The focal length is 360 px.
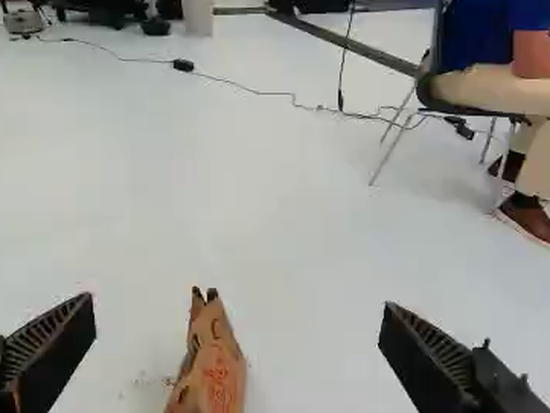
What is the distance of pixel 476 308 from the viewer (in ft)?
4.279

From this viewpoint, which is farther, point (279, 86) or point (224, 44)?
point (224, 44)

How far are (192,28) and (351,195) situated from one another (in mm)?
3035

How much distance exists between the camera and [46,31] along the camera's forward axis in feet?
12.463

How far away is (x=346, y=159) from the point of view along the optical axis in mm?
2051

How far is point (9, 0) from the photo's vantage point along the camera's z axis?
4279mm

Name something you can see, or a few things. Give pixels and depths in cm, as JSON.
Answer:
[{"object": "floor", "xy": [41, 211], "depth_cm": 149.7}, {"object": "grocery bag", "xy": [218, 392], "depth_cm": 77.3}]

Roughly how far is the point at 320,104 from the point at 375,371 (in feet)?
6.474

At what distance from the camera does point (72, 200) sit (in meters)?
1.575

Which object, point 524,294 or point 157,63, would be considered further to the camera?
point 157,63

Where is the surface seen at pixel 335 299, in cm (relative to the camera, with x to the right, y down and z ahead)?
(20.7, 32.2, 127.7)

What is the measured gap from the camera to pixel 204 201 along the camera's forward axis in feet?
5.414

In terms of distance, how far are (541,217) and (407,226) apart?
1.824 ft

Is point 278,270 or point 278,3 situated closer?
point 278,270

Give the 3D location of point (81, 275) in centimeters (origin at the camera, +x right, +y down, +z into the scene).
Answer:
(-70.3, 24.7, 124.0)

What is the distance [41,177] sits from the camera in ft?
5.528

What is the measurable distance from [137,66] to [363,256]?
2579mm

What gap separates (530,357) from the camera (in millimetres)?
1173
